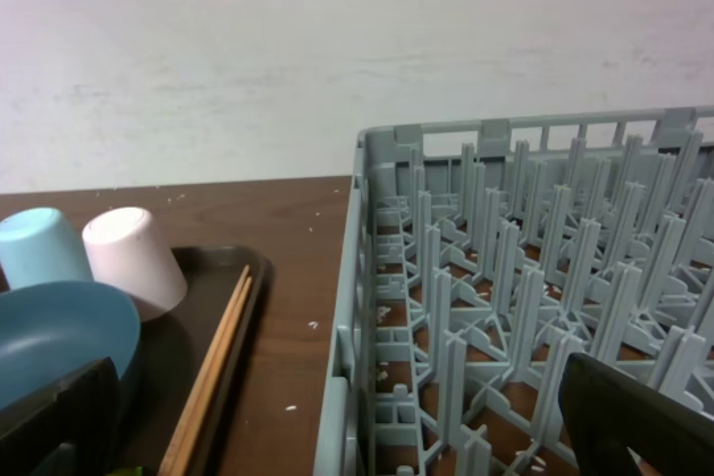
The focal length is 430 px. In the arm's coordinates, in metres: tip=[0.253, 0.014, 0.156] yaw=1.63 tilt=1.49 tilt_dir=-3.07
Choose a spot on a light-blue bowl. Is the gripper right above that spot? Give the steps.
Light-blue bowl: pixel (9, 343)
Where the gripper would land: below the image
Offset right in the image ~ -0.295 m
Offset up in the image ~ 0.195 m
Image right, in the arm's axes = (cos(yaw), sin(yaw)) = (cos(1.63), sin(1.63)) = (-0.059, 0.998)
Image up, in the arm's axes = (-sin(yaw), cos(yaw)) = (-0.998, -0.059)
Move = offset right * image right + offset up * image up = -0.295 * (-0.059, 0.998) + 0.195 * (-0.998, -0.059) = (-0.177, -0.306) m
New position = tip + move = (0.253, 0.014) + (-0.177, -0.306) = (0.076, -0.292) m
Length of the move = sqrt((-0.177)**2 + (-0.306)**2) = 0.354 m
Lined up (within 0.02 m)? 0.354 >= 0.02, so no
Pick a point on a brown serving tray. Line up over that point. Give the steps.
Brown serving tray: pixel (177, 335)
Where the gripper would land: below the image
Offset right in the image ~ -0.157 m
Offset up in the image ~ 0.204 m
Image right, in the arm's axes = (cos(yaw), sin(yaw)) = (cos(1.63), sin(1.63)) = (-0.059, 0.998)
Image up, in the arm's axes = (-sin(yaw), cos(yaw)) = (-0.998, -0.059)
Move = offset right * image right + offset up * image up = -0.157 * (-0.059, 0.998) + 0.204 * (-0.998, -0.059) = (-0.194, -0.169) m
New position = tip + move = (0.253, 0.014) + (-0.194, -0.169) = (0.059, -0.155) m
Length of the move = sqrt((-0.194)**2 + (-0.169)**2) = 0.257 m
Already lined up (within 0.02 m)? 0.257 >= 0.02, so no
